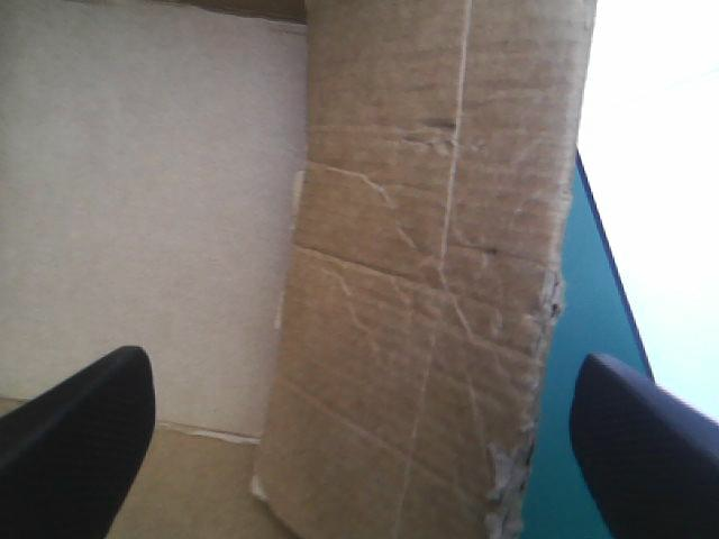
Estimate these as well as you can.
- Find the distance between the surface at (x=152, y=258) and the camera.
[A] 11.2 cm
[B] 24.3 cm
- B
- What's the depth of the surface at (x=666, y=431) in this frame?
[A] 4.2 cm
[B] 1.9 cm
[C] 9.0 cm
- C
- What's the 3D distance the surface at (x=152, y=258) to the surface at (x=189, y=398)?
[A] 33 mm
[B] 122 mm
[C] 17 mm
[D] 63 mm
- D
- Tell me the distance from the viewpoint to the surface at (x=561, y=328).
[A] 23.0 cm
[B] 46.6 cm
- A
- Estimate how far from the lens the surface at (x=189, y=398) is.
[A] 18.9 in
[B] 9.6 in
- B
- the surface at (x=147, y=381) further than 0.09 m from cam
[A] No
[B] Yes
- B
